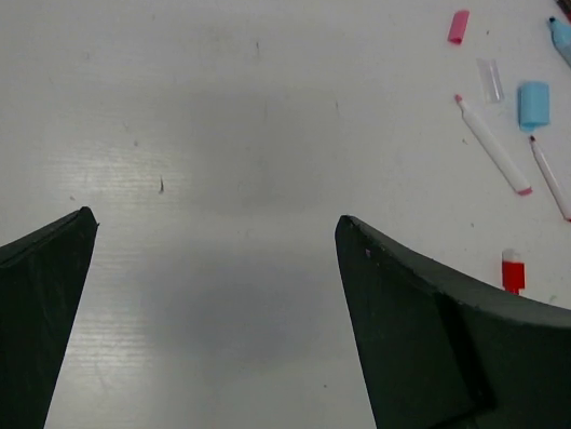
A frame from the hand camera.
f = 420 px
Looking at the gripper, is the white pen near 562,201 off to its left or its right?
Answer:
right
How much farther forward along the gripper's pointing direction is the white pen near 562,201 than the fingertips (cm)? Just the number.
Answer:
15.2
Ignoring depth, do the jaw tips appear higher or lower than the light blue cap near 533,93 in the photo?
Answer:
lower
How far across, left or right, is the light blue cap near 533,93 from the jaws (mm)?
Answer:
283 to the right
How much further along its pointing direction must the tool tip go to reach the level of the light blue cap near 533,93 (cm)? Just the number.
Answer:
22.6
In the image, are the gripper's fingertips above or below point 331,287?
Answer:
above
